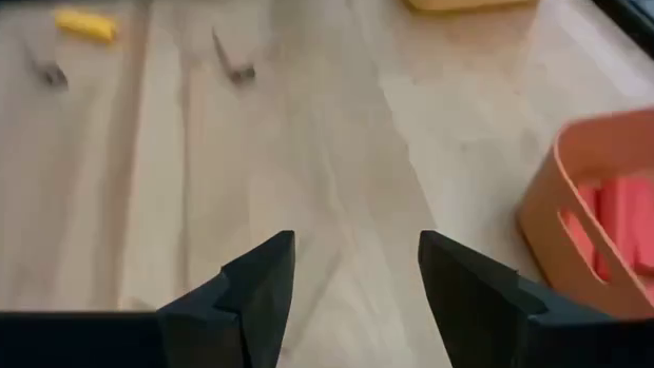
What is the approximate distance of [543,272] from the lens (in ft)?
0.798

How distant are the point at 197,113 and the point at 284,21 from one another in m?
0.161

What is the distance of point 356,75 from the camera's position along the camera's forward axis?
0.350 m

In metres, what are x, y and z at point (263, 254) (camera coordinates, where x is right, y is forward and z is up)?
(-0.016, 0.083, -0.017)

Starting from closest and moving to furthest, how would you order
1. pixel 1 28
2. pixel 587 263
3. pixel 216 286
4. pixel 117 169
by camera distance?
pixel 216 286 < pixel 587 263 < pixel 117 169 < pixel 1 28

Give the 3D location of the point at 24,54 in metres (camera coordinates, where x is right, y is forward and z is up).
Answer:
(-0.327, 0.367, 0.141)

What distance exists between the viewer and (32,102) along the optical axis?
33.0cm

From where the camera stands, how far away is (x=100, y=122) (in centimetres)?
31.6

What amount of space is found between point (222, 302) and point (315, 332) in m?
0.180

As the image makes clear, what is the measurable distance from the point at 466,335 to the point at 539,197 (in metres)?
0.183

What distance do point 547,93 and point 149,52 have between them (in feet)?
1.375

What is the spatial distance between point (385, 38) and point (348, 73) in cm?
7.2

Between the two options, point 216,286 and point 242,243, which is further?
point 242,243

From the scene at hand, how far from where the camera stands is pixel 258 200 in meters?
0.274

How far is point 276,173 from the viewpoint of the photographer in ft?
0.943

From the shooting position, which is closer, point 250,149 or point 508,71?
point 250,149

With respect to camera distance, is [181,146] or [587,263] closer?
[587,263]

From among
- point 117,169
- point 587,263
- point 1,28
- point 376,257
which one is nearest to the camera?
point 587,263

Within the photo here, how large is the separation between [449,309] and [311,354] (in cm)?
15.9

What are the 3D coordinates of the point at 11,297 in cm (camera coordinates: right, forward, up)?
(-21.8, 23.4, -7.8)

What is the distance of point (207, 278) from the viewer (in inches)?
9.49

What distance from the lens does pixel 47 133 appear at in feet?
1.017

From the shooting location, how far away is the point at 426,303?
233mm
